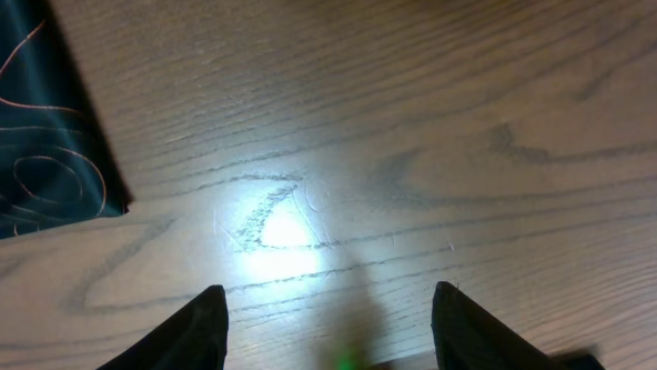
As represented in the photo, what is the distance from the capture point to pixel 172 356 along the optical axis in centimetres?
6.5

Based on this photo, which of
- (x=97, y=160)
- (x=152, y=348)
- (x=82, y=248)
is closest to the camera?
(x=152, y=348)

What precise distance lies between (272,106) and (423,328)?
0.196 metres

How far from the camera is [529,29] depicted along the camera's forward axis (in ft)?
0.644

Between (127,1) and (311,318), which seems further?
(311,318)

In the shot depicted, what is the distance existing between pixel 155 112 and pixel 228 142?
4.4 centimetres

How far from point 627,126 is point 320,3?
0.199 metres

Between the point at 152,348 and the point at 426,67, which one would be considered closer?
the point at 152,348

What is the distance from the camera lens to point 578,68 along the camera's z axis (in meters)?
0.205

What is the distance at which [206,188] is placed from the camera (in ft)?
0.741

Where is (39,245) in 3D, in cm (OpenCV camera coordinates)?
(-19.3, 4.0, 23.8)

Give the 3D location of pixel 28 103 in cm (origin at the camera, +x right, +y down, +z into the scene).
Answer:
(-17.1, -4.6, 20.2)

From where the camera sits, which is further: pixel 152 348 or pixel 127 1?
pixel 127 1

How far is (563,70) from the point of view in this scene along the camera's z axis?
20.5 centimetres

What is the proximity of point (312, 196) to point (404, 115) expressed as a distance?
7.5 cm

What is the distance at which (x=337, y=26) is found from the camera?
0.193 metres

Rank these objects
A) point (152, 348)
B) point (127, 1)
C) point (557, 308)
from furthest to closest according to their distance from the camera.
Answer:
1. point (557, 308)
2. point (127, 1)
3. point (152, 348)

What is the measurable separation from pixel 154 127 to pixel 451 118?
0.175 metres

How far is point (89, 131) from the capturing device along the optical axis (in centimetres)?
20.9

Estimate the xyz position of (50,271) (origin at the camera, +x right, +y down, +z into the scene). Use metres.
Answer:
(-0.191, 0.060, 0.246)

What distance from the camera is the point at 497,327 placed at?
7.2 centimetres

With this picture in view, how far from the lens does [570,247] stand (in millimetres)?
250

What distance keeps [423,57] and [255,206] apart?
0.442ft
